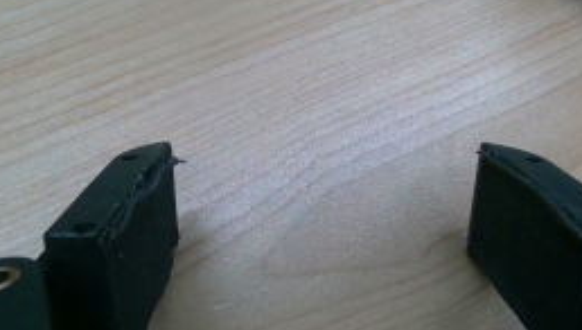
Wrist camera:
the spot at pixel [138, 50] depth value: 13 cm
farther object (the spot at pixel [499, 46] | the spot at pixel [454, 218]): The spot at pixel [499, 46]
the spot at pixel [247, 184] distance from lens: 12 cm
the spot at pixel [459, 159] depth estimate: 12 cm
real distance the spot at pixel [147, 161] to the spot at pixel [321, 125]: 5 cm
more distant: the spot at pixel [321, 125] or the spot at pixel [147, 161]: The spot at pixel [321, 125]
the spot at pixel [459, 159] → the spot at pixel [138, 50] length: 9 cm
